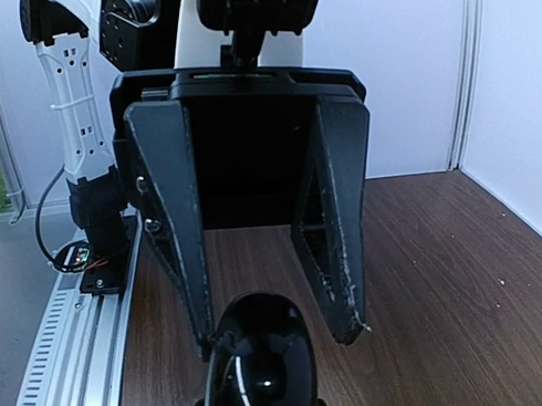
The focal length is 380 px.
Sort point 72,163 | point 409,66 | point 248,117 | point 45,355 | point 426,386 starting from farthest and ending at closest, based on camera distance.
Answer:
point 409,66
point 72,163
point 45,355
point 426,386
point 248,117

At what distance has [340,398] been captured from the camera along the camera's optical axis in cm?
34.3

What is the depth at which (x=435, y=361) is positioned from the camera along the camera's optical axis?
0.373 m

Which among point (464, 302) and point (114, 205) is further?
point (114, 205)

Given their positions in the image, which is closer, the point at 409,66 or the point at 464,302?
the point at 464,302

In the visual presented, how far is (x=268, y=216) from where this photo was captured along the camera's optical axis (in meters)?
0.167

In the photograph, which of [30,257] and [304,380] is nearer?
[304,380]

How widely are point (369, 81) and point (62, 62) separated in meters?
0.571

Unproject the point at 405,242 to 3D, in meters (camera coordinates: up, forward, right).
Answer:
(-0.062, 0.572, 0.215)

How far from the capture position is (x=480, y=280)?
0.483 meters

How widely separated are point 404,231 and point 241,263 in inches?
10.78

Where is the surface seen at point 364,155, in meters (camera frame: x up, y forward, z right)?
(0.016, 0.122, 0.031)

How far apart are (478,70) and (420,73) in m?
0.144

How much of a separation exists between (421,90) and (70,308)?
78.6 centimetres

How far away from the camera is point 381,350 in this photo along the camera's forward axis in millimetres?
394

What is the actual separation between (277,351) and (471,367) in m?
0.399

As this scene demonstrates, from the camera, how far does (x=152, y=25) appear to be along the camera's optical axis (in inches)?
8.02

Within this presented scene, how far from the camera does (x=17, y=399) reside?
31.4 cm

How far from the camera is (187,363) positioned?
385 mm

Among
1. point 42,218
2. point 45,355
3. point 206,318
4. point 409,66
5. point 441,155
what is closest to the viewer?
point 206,318

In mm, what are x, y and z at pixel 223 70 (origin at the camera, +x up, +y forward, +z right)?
(53, 143, -18)

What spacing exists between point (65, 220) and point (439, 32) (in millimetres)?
861

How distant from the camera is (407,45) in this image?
0.702 m
